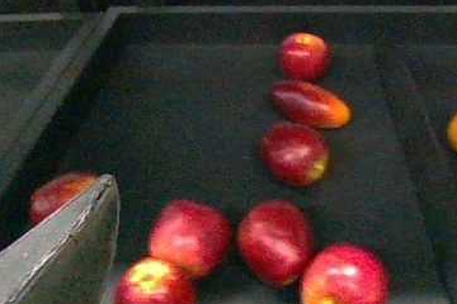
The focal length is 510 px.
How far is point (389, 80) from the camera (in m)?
0.841
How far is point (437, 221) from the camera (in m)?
0.581
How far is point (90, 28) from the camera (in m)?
0.919
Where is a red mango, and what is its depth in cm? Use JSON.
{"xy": [309, 103], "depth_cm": 76.0}
